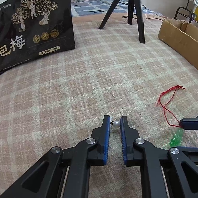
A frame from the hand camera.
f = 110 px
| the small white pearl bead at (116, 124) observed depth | 5.1 inches |
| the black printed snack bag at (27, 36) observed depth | 6.6 inches |
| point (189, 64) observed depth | 7.7 inches |
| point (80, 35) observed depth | 10.0 inches |
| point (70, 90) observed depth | 6.4 inches |
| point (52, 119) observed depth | 5.4 inches |
